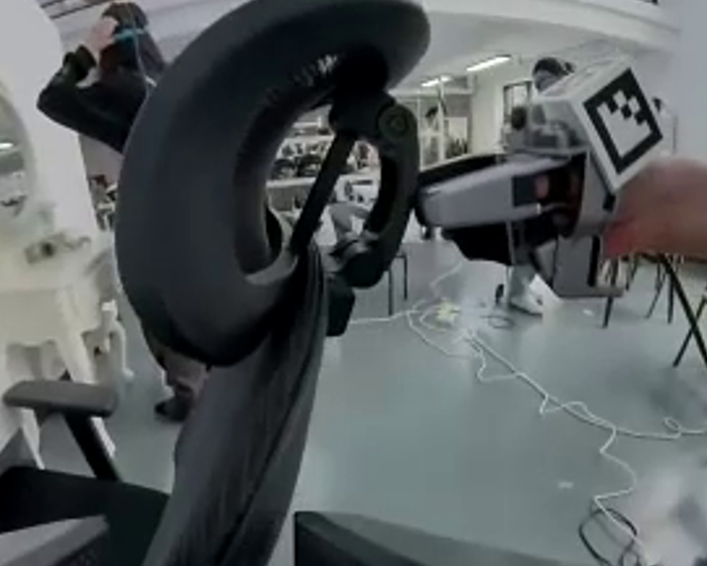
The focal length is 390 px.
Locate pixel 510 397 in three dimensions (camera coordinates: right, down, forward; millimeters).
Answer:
(744, 509, 1859)

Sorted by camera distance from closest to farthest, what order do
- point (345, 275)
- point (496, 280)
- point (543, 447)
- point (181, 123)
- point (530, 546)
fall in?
point (181, 123)
point (345, 275)
point (530, 546)
point (543, 447)
point (496, 280)

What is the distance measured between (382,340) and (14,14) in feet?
9.021

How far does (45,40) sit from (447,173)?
2646 millimetres

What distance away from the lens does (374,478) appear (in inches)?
53.78

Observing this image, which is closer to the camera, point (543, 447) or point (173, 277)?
point (173, 277)

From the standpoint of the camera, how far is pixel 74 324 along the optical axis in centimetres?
110.7

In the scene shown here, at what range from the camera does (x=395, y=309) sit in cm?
279.8

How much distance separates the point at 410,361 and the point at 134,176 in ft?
6.969

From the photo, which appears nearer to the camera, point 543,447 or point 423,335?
point 543,447

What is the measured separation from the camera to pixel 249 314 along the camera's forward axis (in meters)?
0.138

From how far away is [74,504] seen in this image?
0.572 metres

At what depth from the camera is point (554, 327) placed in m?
2.547

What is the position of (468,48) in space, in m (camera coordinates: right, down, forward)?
(1.740, -3.189, 5.358)

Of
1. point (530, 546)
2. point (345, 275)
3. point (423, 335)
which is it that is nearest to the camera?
point (345, 275)

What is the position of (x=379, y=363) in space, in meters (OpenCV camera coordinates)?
(0.146, 0.421, 2.115)

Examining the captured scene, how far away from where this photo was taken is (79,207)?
1.932 meters

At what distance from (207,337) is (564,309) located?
3.090 meters

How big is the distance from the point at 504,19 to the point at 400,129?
5.046 metres

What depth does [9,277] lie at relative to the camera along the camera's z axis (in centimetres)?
107.9

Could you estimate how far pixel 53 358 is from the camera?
1315mm

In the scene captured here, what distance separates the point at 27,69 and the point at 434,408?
266.0 cm

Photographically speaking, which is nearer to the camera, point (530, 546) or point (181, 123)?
point (181, 123)
